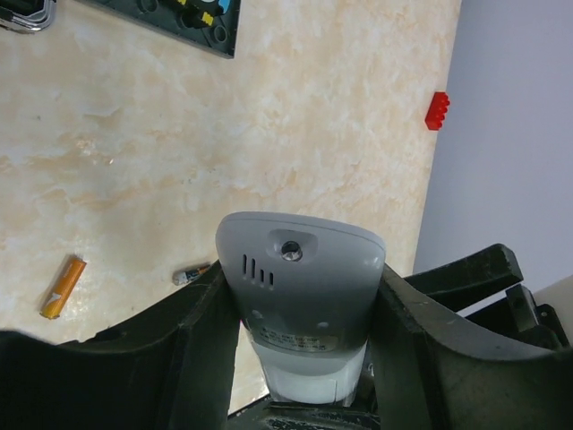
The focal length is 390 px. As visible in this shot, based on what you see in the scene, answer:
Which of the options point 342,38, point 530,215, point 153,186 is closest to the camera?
point 153,186

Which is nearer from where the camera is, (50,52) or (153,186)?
(50,52)

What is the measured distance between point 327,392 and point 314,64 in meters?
0.376

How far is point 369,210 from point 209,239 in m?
0.306

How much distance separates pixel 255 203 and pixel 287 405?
269 mm

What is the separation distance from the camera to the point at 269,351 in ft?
0.436

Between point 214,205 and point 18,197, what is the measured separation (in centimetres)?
15.7

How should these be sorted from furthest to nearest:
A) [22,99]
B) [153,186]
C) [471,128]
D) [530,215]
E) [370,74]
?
[471,128] → [530,215] → [370,74] → [153,186] → [22,99]

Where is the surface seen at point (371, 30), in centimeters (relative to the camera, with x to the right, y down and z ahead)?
(11.4, -24.6, 51.1)

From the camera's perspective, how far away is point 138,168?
1.005ft

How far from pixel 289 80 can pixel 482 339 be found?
1.255ft

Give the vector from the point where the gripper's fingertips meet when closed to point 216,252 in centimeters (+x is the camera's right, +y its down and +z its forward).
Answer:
(-7.5, 1.7, 23.3)

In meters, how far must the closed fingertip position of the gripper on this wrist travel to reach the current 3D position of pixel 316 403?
0.059

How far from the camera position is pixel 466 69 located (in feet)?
2.547

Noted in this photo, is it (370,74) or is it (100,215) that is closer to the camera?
(100,215)

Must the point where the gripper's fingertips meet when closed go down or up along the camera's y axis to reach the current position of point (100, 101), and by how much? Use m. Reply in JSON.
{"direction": "up", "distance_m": 0.099}

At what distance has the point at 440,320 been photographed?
3.19 inches

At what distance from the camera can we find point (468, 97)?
2.543 ft

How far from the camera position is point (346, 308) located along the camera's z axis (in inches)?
3.96

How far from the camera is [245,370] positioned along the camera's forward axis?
75mm

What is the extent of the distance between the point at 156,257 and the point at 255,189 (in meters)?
0.125

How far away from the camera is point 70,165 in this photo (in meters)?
0.269

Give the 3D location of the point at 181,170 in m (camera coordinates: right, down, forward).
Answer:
(-0.090, -0.038, 0.336)

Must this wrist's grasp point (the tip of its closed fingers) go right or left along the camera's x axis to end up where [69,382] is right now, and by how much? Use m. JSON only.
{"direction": "left", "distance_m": 0.024}

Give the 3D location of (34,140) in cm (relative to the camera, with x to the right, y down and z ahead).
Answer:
(-16.0, -4.8, 25.1)

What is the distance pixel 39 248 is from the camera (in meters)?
0.265

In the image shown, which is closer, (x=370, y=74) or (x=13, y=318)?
(x=13, y=318)
